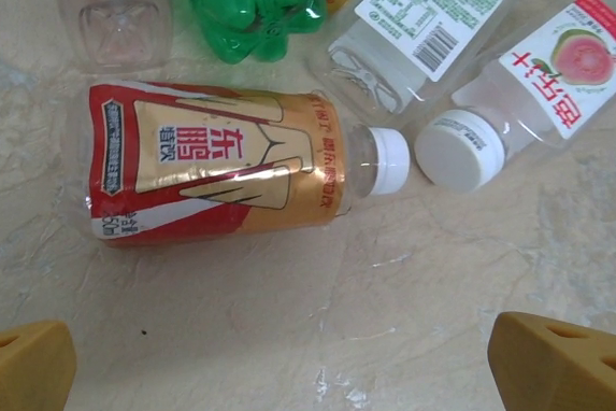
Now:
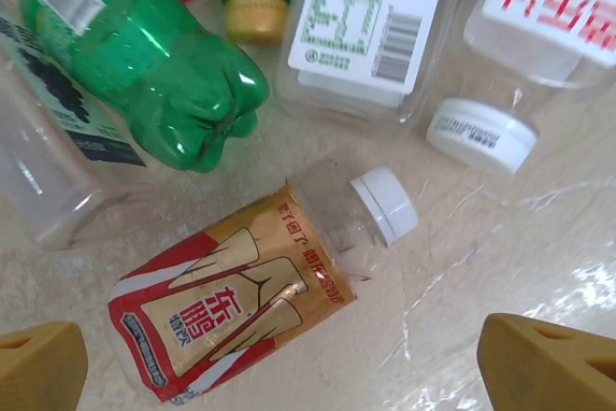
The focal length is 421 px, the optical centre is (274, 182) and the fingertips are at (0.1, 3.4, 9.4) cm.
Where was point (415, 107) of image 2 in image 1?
[430, 98]
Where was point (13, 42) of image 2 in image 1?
out of view
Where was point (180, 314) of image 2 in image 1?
[176, 129]
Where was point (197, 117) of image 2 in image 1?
out of view
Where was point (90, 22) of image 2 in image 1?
out of view
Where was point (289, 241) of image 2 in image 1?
[315, 122]
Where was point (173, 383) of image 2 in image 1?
[126, 196]
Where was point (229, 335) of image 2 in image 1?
[216, 175]
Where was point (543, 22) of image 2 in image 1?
[535, 86]
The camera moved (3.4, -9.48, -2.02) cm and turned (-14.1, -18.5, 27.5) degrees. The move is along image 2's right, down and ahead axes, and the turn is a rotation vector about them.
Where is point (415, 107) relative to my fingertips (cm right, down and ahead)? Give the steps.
Match in image 1: (430, 98)
Lens distortion: small
Corrected for the turn = (430, 98) rotated by (14.1, 18.5, -27.5) degrees = (529, -168)
Parallax in y = -168 - 107 = -275 px
Pixels from centre = -168 - 182 = -350 px
Depth = (focal length * move down - pixels from centre * move ahead) / parallax = (421 * (-9.48) - (-350) * (-2.02)) / (-275) = (-3991.08 - 707) / (-275) = -4698.08 / (-275) = 17.1 cm
Right of the camera = (x - centre x) * depth / focal length = (415 - 274) * 17.1 / 421 = 5.7 cm
Down from the camera = (y - centre y) * depth / focal length = (107 - 182) * 17.1 / 421 = -3.0 cm
From the fingertips = (right, down, depth) - fingertips = (5.7, -3.0, 17.1) - (0.1, 3.4, 9.4) = (5.6, -6.4, 7.7) cm
Would the fingertips close on that exact spot? no
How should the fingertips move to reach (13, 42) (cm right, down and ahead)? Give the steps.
Match in image 1: out of view, so can't triangulate
Depth ≈ 18.2 cm
Right of the camera = (x - centre x) * depth / focal length = (13 - 274) * 18.2 / 421 = -11.3 cm
Down from the camera = (y - centre y) * depth / focal length = (42 - 182) * 18.2 / 421 = -6.1 cm
From the fingertips = (right, down, depth) - fingertips = (-11.3, -6.1, 18.2) - (0.1, 3.4, 9.4) = (-11.4, -9.5, 8.8) cm
Would the fingertips close on that exact spot? no
